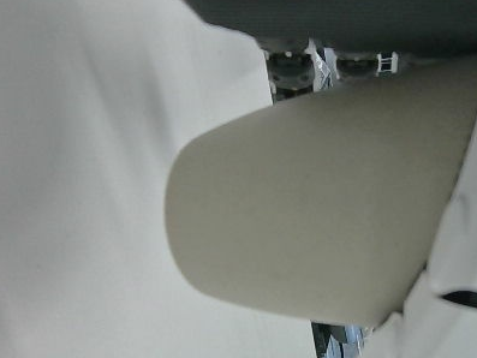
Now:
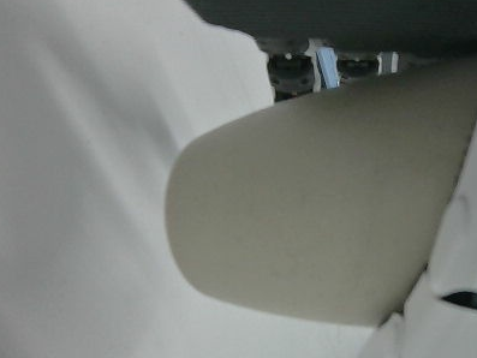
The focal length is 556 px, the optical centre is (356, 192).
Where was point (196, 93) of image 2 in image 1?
hidden
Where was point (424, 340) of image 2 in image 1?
moved
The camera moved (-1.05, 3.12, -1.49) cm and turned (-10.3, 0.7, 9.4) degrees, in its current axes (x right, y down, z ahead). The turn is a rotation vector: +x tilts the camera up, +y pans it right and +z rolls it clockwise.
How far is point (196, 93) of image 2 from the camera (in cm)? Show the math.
Match in image 1: hidden, so can't triangulate
Depth by eye ≈ 33.5 cm
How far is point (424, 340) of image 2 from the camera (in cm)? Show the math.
Match in image 1: it moved, so can't triangulate
Depth by eye ≈ 11.7 cm
